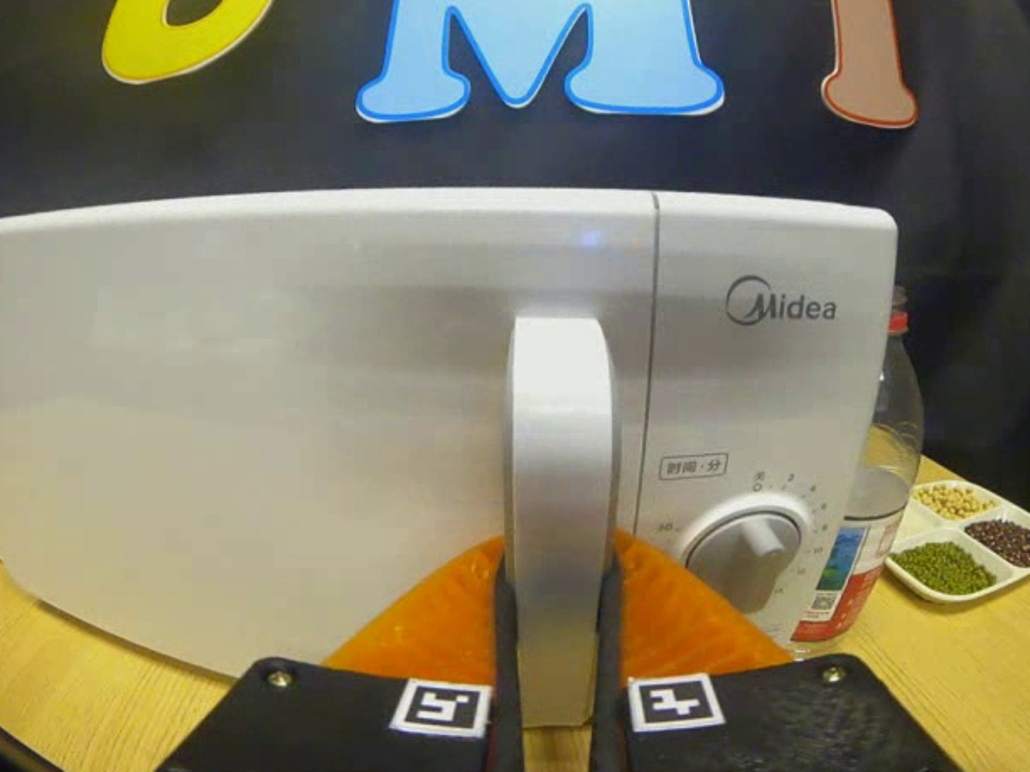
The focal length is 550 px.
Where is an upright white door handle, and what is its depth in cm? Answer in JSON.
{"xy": [558, 450], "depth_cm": 10.6}
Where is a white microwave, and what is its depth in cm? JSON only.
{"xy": [273, 400], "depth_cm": 13.1}
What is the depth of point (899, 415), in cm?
19.0
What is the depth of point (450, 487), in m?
0.139
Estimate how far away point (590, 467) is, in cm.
10.6
